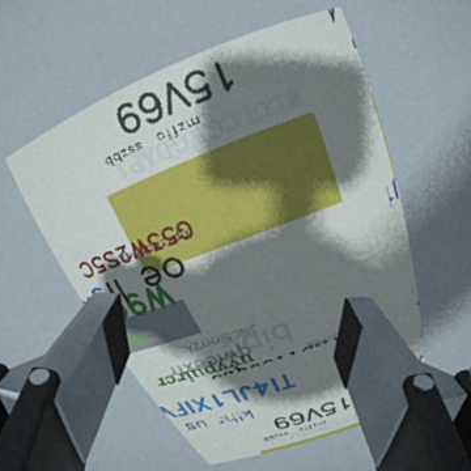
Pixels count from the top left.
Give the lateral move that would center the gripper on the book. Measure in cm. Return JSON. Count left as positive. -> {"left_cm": -0.1}
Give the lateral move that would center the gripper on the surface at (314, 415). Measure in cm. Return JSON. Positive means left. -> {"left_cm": -4.5}
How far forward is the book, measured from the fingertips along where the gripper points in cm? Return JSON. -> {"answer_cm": 3.9}
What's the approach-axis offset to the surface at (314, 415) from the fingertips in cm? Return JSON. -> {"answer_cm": 4.2}
